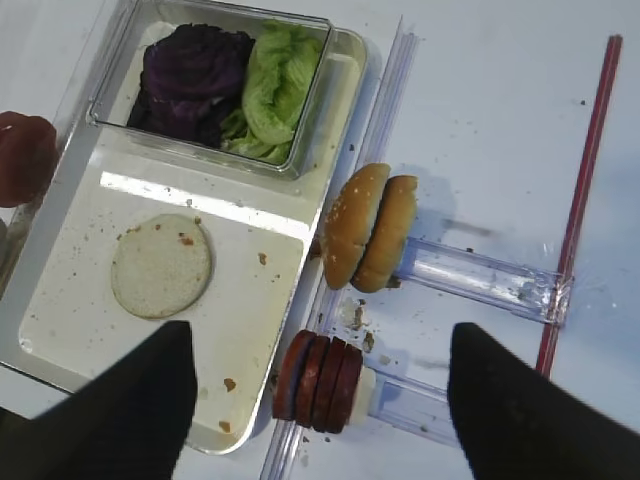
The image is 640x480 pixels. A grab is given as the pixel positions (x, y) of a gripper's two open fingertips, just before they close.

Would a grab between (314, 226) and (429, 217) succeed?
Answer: Yes

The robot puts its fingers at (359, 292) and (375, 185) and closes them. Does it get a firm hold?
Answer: No

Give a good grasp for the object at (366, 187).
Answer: [[310, 227], [433, 225]]

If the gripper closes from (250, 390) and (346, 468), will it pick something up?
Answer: No

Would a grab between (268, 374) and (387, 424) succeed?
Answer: Yes

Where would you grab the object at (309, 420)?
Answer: [[274, 368], [388, 405]]

